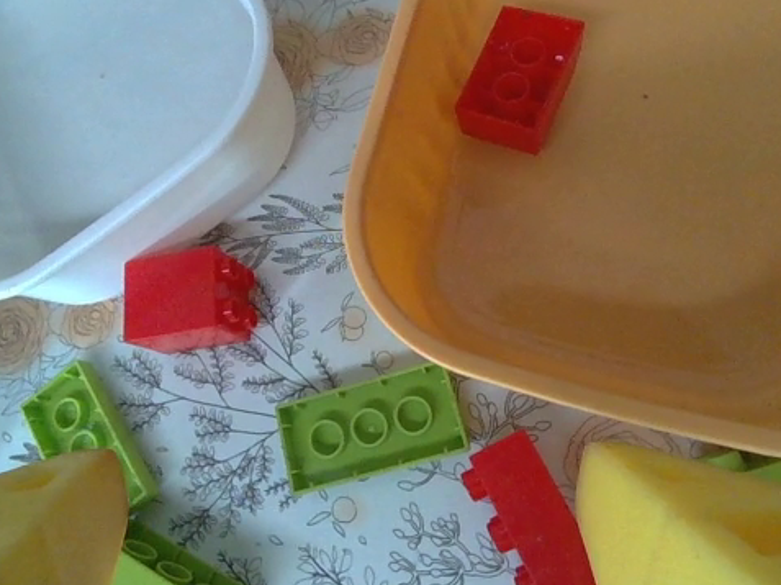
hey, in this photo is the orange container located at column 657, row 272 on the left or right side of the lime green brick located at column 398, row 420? Right
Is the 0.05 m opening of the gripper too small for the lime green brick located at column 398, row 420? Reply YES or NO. NO
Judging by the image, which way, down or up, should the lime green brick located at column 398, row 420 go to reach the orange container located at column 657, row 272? Up
